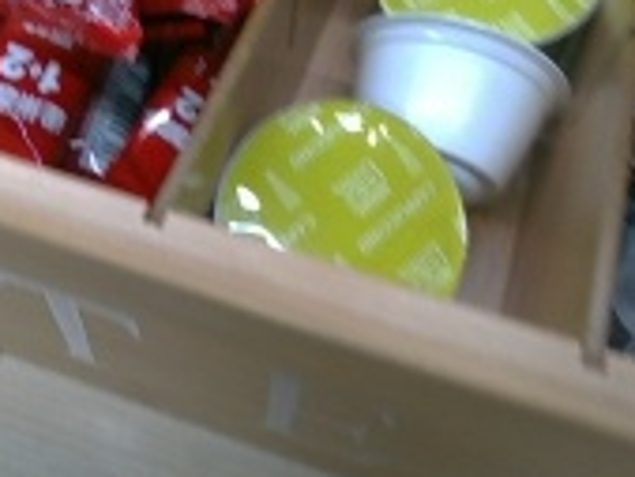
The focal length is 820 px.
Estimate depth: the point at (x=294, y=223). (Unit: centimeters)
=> 16.7 centimeters
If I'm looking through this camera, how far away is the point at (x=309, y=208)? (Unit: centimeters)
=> 16.9 centimeters
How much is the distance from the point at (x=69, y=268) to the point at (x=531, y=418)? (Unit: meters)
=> 0.078 meters
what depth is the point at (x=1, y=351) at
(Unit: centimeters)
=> 18.8 centimeters
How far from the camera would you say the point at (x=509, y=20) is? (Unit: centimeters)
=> 20.4 centimeters
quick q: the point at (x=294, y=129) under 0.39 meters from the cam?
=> yep
